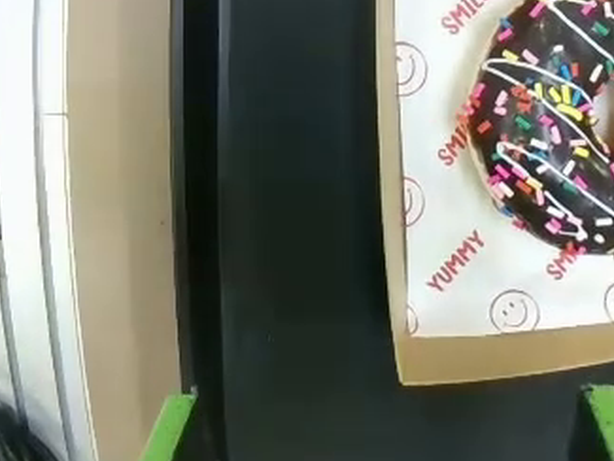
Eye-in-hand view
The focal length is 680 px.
- Which lies at a shorter distance from the camera: the spot at (297, 439) or the spot at (23, 68)?
= spot at (297, 439)
- what's the real distance the sprinkled chocolate donut located at (607, 110) to the spot at (426, 136)
(Unit: cm) Number only.
= 6.2
- Please estimate how far the spot at (8, 61) lies from the black tray located at (280, 140). (Unit: cm) Number only.
= 22.2
- nearer the camera? the spot at (8, 61) or the spot at (367, 68)
= spot at (367, 68)
- Give the depth of the black tray located at (280, 140) relative to the camera. (Unit: cm) Number only.
= 23.5
